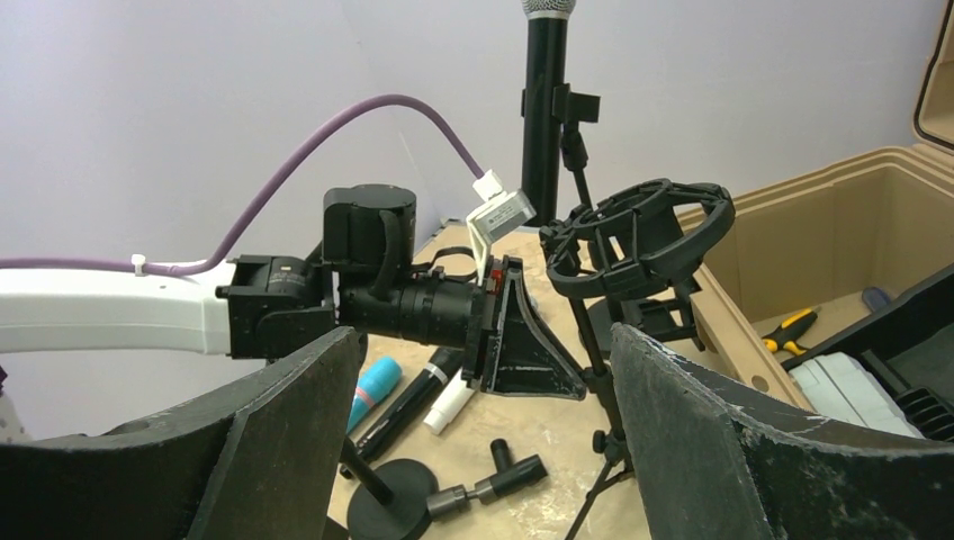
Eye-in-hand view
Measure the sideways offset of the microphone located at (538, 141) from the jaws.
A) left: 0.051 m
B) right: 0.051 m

B

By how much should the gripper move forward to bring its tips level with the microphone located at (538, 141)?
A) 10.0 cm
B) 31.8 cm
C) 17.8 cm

B

